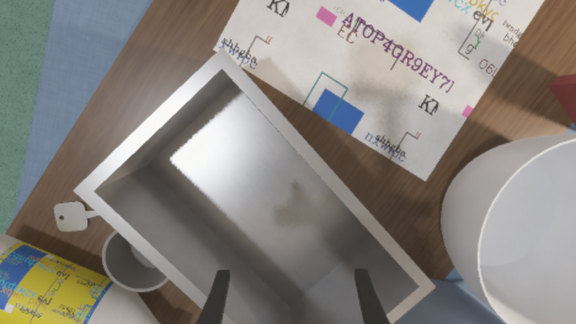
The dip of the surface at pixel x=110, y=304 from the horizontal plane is 57°.
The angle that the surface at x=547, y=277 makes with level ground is 72°.
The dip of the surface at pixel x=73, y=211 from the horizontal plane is 0°.
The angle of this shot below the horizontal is 81°.
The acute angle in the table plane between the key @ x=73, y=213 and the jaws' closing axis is 5°.
